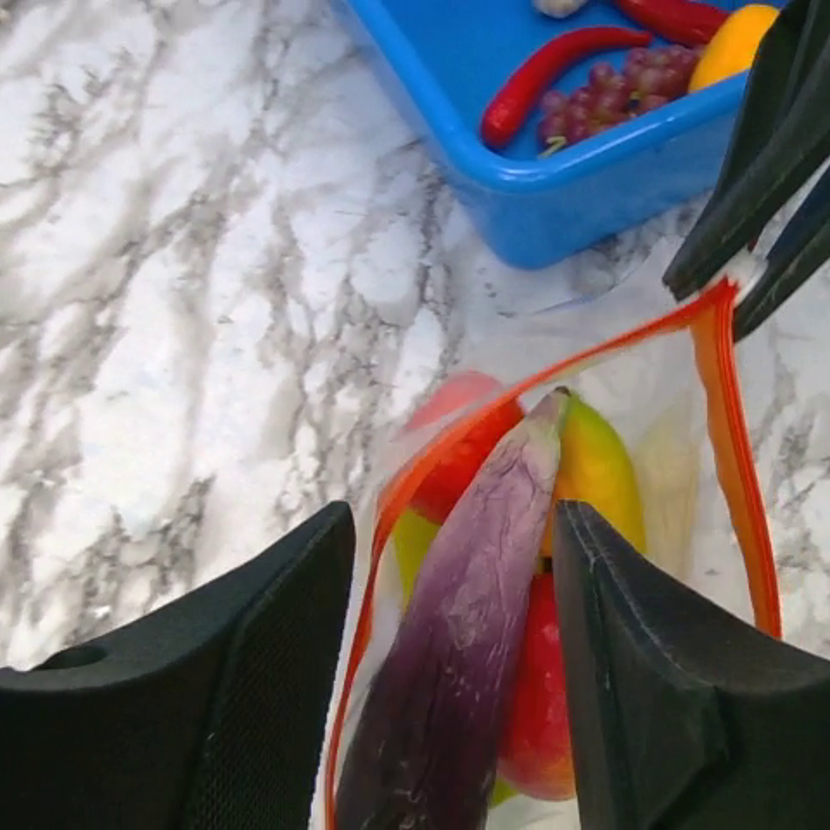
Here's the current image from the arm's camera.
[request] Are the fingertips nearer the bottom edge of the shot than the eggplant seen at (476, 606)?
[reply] no
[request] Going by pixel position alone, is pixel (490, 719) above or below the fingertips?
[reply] below
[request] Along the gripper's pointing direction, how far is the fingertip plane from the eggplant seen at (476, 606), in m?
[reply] 0.007 metres
